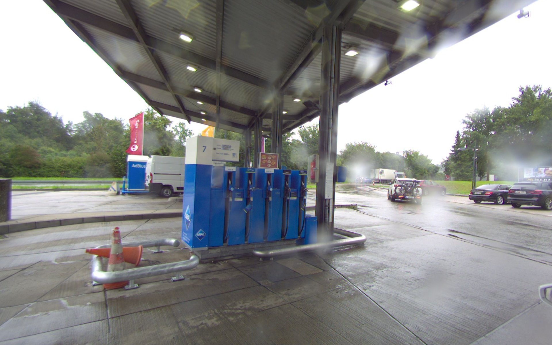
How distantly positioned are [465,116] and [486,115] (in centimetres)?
493

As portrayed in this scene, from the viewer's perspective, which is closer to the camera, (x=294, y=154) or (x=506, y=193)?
(x=506, y=193)

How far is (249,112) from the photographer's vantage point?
17.6m

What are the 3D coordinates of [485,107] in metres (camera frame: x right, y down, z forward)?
(35.60, -11.07, 48.63)

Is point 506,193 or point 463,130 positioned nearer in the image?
point 506,193

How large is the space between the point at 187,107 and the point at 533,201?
22.8m

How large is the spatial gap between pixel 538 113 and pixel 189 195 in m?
51.8

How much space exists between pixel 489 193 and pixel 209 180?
2233 cm

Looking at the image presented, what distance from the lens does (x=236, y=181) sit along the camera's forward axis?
5.26 meters

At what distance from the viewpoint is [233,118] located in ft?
74.4

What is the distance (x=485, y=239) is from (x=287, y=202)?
521 cm

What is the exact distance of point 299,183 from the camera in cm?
576

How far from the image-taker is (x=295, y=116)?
765 inches

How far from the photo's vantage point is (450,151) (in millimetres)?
46681

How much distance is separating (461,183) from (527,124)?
18.2 m

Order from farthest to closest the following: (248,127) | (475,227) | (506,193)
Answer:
(248,127)
(506,193)
(475,227)

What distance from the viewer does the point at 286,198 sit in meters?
5.50

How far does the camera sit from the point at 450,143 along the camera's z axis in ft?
152

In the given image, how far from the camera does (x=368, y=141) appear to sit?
3105 inches

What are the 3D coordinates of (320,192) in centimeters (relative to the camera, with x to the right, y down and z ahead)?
(96, 39, 644)

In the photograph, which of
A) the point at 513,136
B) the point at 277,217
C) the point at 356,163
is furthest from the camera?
the point at 356,163

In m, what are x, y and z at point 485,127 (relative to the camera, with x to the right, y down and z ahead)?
(36.22, -7.85, 49.38)

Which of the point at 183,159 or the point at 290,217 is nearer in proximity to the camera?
the point at 183,159
